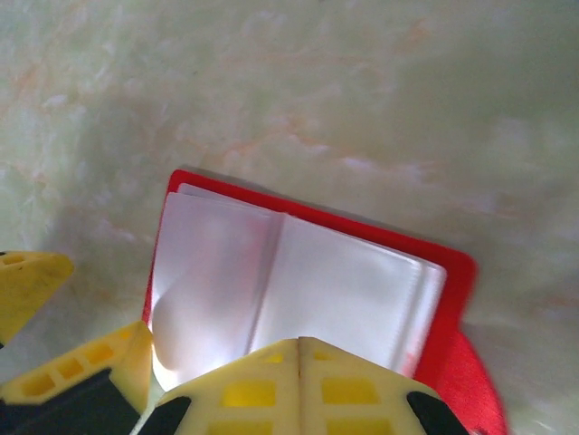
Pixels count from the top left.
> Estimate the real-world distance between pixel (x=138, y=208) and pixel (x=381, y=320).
approx 15.6 centimeters
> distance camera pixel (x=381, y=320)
About 14.9 centimeters.
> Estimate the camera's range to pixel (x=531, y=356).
12.8 centimeters or so.
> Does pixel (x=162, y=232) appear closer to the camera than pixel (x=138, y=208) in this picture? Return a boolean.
true
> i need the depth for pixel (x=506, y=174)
13.2 centimeters or so.
